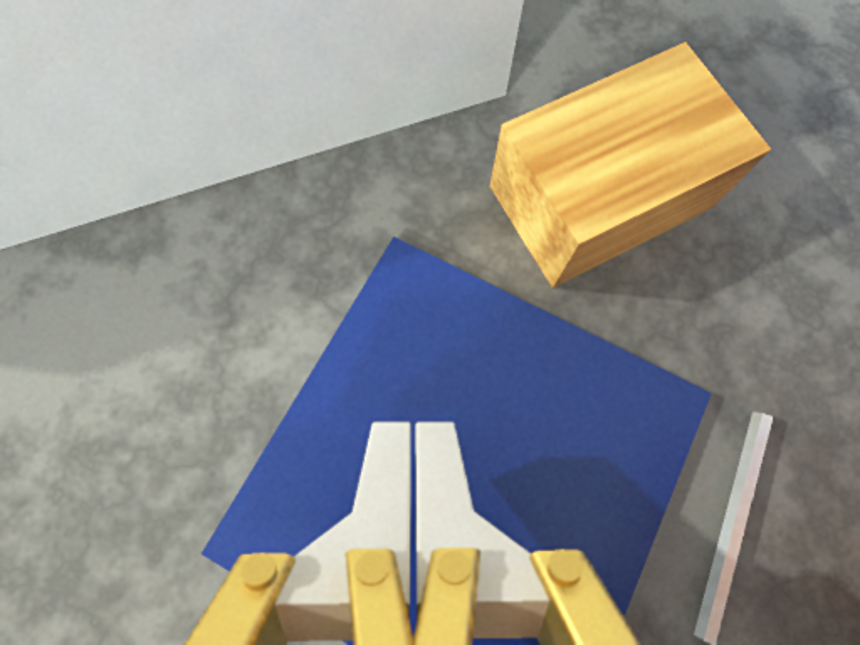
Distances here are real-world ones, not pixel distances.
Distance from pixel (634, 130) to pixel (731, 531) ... 3 in
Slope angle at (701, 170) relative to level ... 1°
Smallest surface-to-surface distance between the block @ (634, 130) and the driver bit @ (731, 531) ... 2 in
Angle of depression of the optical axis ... 73°
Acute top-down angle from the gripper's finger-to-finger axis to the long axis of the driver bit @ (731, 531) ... 66°
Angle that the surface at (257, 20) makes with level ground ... 90°
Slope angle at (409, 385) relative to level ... 0°
